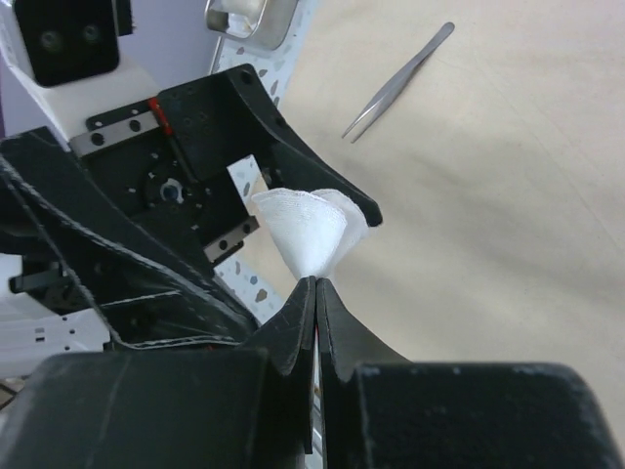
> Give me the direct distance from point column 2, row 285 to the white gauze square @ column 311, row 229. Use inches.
Around 9.9in
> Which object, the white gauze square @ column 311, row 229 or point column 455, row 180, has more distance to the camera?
Point column 455, row 180
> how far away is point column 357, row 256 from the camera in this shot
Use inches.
Around 14.8in
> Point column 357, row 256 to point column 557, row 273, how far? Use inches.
Around 6.8in
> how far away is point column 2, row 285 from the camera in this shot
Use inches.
Around 10.5in
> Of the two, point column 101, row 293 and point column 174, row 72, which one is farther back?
Point column 174, row 72
